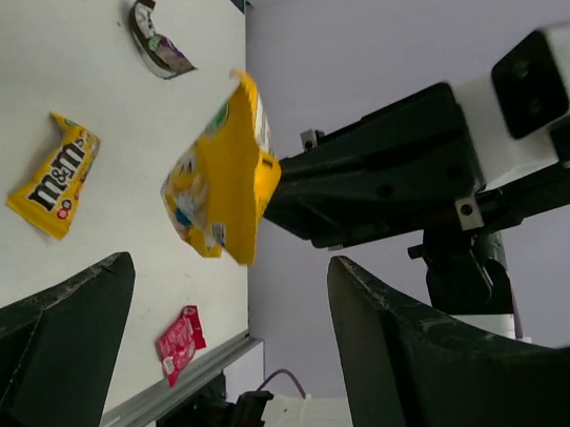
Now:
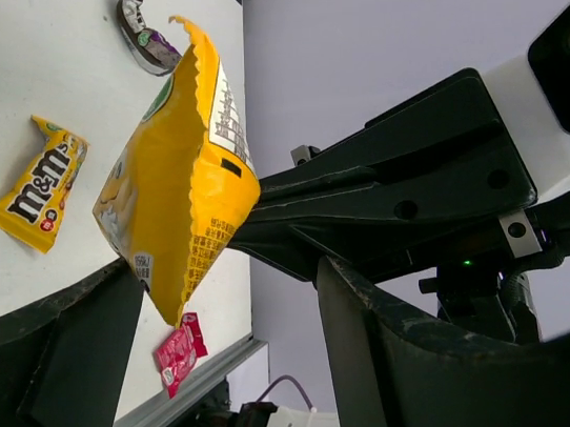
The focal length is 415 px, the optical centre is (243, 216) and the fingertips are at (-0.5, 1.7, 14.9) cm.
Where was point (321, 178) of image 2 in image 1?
[323, 164]
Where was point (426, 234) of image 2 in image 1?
[399, 209]
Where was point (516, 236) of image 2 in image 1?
[466, 214]
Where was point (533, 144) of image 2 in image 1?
[486, 146]
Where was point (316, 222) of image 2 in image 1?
[317, 197]
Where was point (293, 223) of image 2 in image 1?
[301, 197]
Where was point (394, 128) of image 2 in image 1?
[382, 127]
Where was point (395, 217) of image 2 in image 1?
[376, 196]
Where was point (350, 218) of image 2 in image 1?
[343, 195]
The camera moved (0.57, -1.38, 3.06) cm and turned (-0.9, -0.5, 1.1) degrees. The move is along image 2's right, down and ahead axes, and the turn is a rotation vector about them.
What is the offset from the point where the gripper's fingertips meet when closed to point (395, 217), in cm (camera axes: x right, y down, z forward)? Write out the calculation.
Match in image 1: (376, 196)
Lens distortion: small
Without the rotation = (376, 196) rotated by (0.9, 0.5, -1.1) degrees = (380, 187)
Parallax in y = 187 - 217 = -30 px
Pixels from centre = 187 - 216 = -29 px
Depth = (focal length × move down - pixels from centre × move ahead) / parallax = (415 × (-1.38) - (-29) × 3.06) / (-30) = (-572.7 - (-88.74)) / (-30) = -483.96 / (-30) = 16.1 cm
Right of the camera = (x - centre x) × depth / focal length = (395 - 243) × 16.1 / 415 = 5.9 cm
Down from the camera = (y - centre y) × depth / focal length = (217 - 216) × 16.1 / 415 = 0.0 cm
From the fingertips = (right, down, depth) - fingertips = (5.9, 0.0, 16.1) - (-0.5, 1.7, 14.9) = (6.4, -1.7, 1.2) cm
Between the fingers? no
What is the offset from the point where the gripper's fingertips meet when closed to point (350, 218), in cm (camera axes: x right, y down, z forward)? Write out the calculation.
Match in image 1: (343, 195)
Lens distortion: small
Without the rotation = (343, 195) rotated by (0.9, 0.5, -1.1) degrees = (346, 186)
Parallax in y = 186 - 218 = -32 px
Pixels from centre = 186 - 216 = -30 px
Depth = (focal length × move down - pixels from centre × move ahead) / parallax = (415 × (-1.38) - (-30) × 3.06) / (-32) = (-572.7 - (-91.8)) / (-32) = -480.9 / (-32) = 15.0 cm
Right of the camera = (x - centre x) × depth / focal length = (350 - 243) × 15.0 / 415 = 3.9 cm
Down from the camera = (y - centre y) × depth / focal length = (218 - 216) × 15.0 / 415 = 0.1 cm
From the fingertips = (right, down, depth) - fingertips = (3.9, 0.1, 15.0) - (-0.5, 1.7, 14.9) = (4.4, -1.6, 0.1) cm
Between the fingers? maybe
